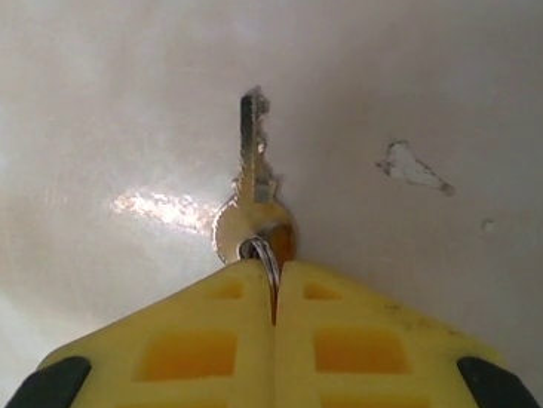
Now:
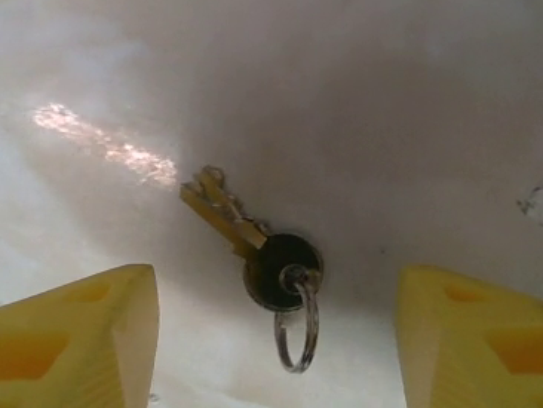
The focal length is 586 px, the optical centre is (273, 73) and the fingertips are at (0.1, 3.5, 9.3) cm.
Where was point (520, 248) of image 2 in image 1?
[397, 213]
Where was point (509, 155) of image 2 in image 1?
[351, 116]
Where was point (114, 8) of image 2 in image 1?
out of view
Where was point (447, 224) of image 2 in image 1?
[317, 205]
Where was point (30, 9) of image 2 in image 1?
out of view
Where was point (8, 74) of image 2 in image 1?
out of view
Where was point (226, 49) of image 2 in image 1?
[64, 84]
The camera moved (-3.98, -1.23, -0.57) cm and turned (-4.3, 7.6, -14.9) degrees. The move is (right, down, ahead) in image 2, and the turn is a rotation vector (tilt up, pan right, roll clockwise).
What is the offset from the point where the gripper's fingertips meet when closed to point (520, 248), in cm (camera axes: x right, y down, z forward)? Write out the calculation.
Same point in image 1: (397, 213)
Lens distortion: small
Without the rotation = (397, 213) rotated by (4.3, -7.6, 14.9) degrees = (284, 182)
Disparity in x = 284 - 520 = -236 px
Pixels from centre = 284 - 273 = 11 px
Depth = (focal length * move right - pixels from centre * move ahead) / disparity = (586 * (-3.98) - 11 * (-0.57)) / (-236) = (-2332.28 - (-6.27)) / (-236) = -2326.01 / (-236) = 9.9 cm
Right of the camera = (x - centre x) * depth / focal length = (520 - 273) * 9.9 / 586 = 4.2 cm
Down from the camera = (y - centre y) * depth / focal length = (248 - 73) * 9.9 / 586 = 3.0 cm
From the fingertips = (right, down, depth) - fingertips = (4.2, 3.0, 9.9) - (0.1, 3.5, 9.3) = (4.1, -0.5, 0.6) cm
Would the fingertips close on that exact spot? maybe
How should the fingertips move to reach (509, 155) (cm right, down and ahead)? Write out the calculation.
Same point in image 1: (351, 116)
Lens distortion: small
Without the rotation = (351, 116) rotated by (4.3, -7.6, 14.9) degrees = (266, 81)
Disparity in x = 266 - 509 = -243 px
Pixels from centre = 266 - 273 = -7 px
Depth = (focal length * move right - pixels from centre * move ahead) / disparity = (586 * (-3.98) - (-7) * (-0.57)) / (-243) = (-2332.28 - 3.99) / (-243) = -2336.27 / (-243) = 9.6 cm
Right of the camera = (x - centre x) * depth / focal length = (509 - 273) * 9.6 / 586 = 3.9 cm
Down from the camera = (y - centre y) * depth / focal length = (155 - 73) * 9.6 / 586 = 1.3 cm
From the fingertips = (right, down, depth) - fingertips = (3.9, 1.3, 9.6) - (0.1, 3.5, 9.3) = (3.8, -2.2, 0.3) cm
Would the fingertips close on that exact spot? no
